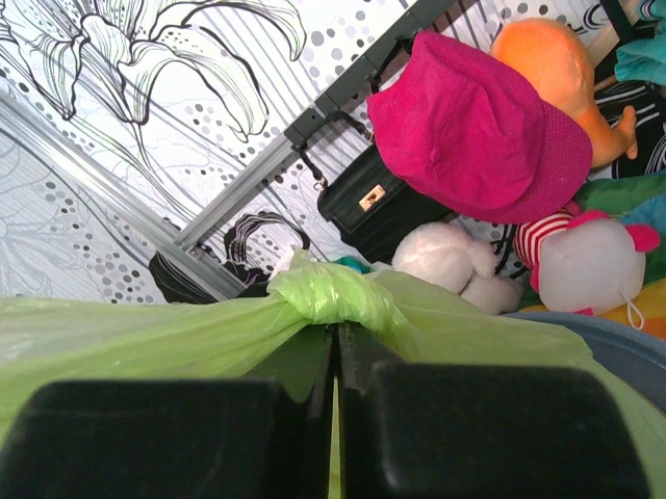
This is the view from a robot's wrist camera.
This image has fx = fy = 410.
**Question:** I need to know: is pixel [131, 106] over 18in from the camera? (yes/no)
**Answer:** yes

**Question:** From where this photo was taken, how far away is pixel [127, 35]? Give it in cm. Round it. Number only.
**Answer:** 57

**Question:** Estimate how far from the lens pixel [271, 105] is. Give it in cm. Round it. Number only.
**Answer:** 60

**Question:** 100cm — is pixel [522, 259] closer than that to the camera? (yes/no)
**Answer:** yes

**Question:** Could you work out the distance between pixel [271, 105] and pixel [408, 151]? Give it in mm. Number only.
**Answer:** 275

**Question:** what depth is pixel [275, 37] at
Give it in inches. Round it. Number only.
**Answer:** 21

